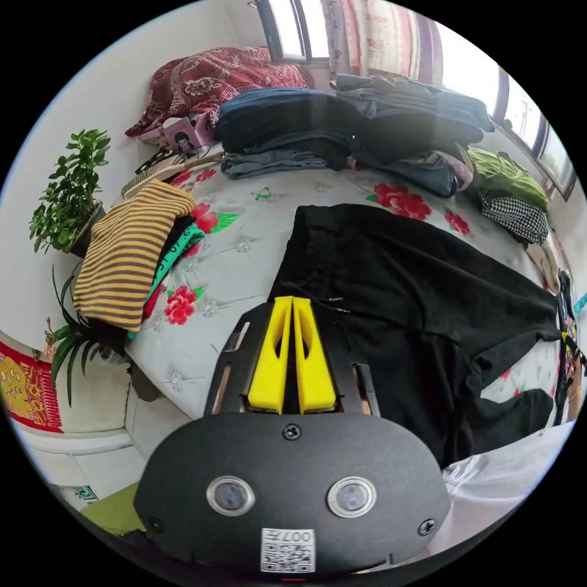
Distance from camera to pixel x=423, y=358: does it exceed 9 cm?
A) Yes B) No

A)

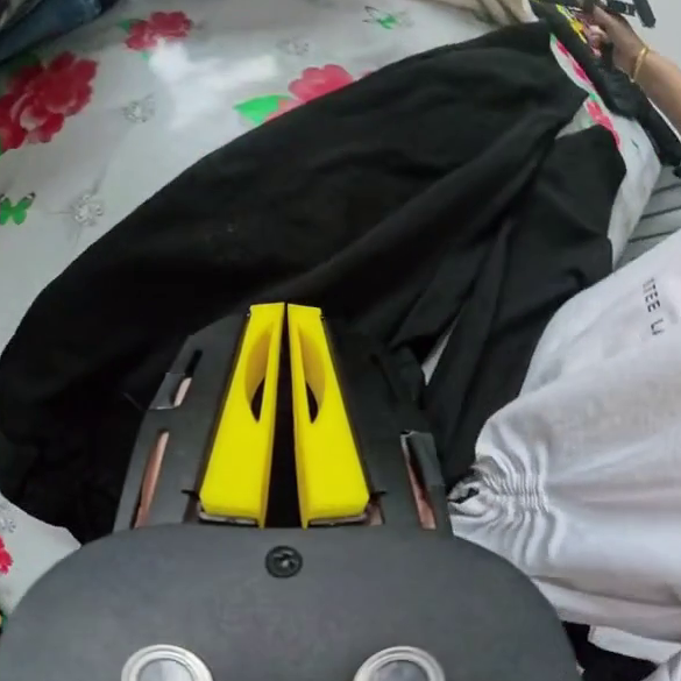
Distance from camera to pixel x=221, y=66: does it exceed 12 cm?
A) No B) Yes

B)

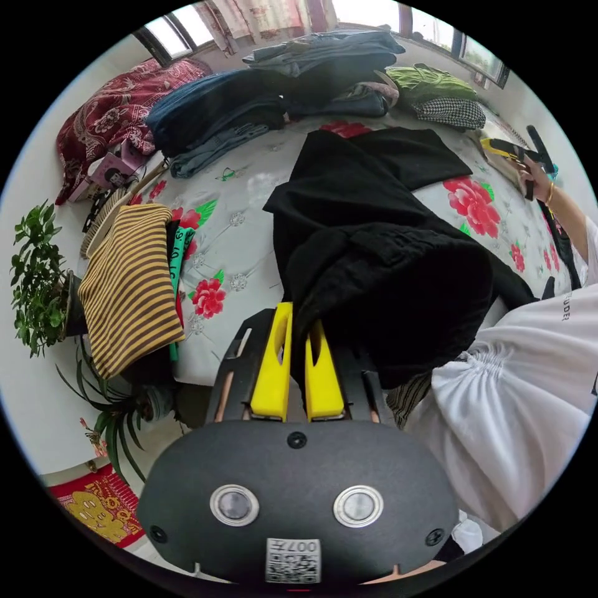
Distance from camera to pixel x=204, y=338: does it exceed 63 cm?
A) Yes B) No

B)

